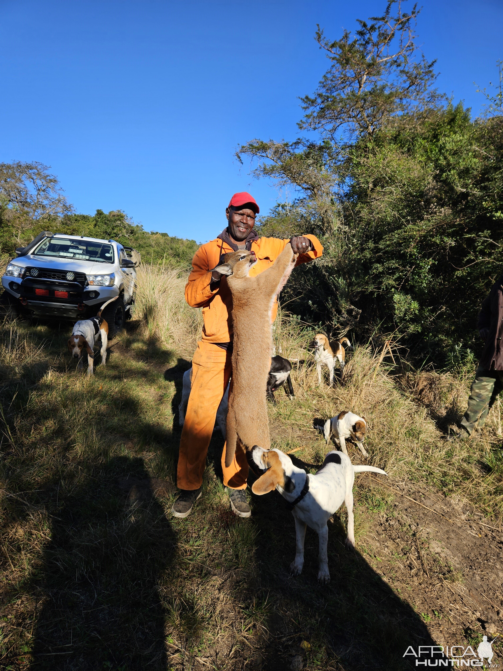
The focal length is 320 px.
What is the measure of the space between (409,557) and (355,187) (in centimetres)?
925

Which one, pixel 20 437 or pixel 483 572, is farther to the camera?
pixel 20 437

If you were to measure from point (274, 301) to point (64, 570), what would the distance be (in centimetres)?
232

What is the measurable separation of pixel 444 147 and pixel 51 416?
852cm

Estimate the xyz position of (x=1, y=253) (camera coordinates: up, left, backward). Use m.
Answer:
(2.82, 8.63, -11.12)

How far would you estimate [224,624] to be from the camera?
2014 millimetres

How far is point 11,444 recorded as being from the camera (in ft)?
10.1

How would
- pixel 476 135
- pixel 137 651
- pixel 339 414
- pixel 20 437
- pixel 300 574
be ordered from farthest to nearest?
pixel 476 135 → pixel 339 414 → pixel 20 437 → pixel 300 574 → pixel 137 651

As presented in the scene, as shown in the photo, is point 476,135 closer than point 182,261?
Yes

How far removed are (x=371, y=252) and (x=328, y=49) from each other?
1243cm

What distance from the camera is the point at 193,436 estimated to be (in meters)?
2.74

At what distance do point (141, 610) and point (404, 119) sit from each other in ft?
51.0

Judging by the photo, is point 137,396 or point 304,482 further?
point 137,396

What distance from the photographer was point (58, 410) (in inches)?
145

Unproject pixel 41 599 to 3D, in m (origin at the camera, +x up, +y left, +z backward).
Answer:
(-1.61, 1.29, -1.97)

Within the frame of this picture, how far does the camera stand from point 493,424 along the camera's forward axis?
14.1 feet

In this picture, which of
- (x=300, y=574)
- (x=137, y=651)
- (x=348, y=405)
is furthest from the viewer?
(x=348, y=405)

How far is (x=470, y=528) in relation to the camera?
3074mm

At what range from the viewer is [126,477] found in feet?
10.2

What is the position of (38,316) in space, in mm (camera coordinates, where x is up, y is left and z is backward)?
(376, 4246, -6430)

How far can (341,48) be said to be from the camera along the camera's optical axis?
1363 cm

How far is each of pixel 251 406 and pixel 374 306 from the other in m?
6.24

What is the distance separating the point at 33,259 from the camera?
672 centimetres
